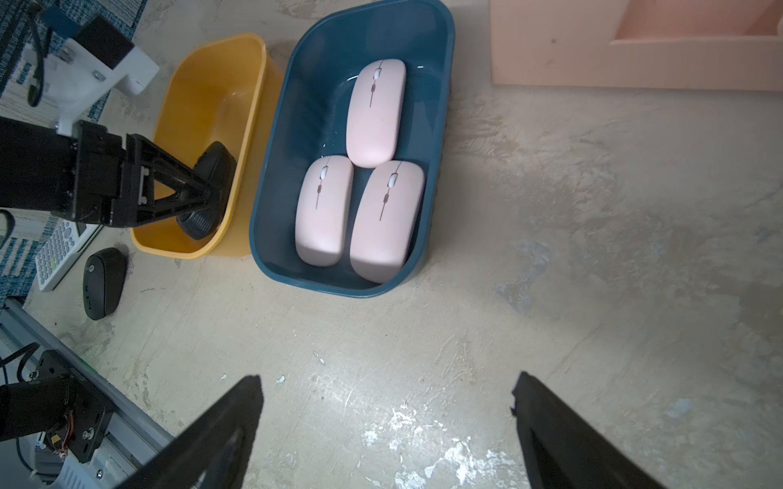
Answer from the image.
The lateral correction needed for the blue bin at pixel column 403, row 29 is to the right.
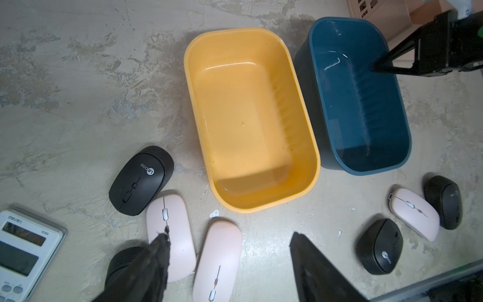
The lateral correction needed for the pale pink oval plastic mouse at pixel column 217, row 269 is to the left.
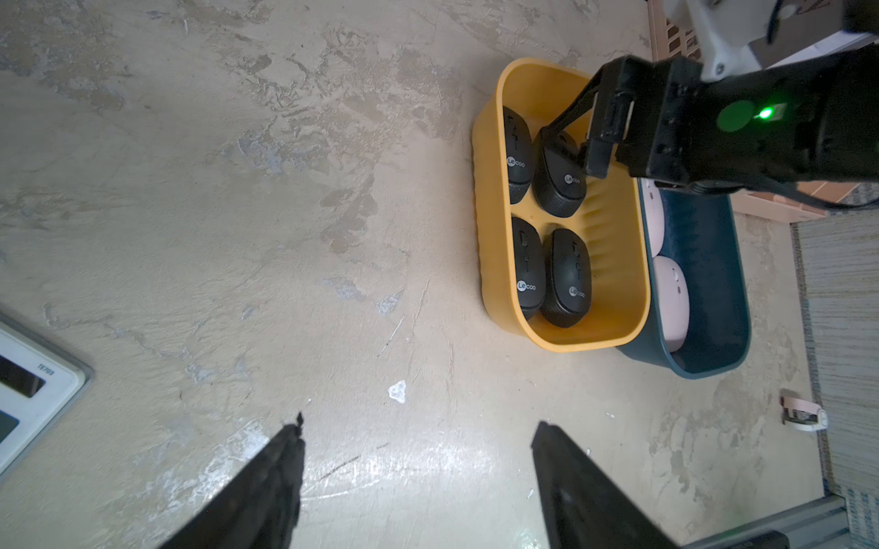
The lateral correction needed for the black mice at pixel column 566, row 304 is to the right.
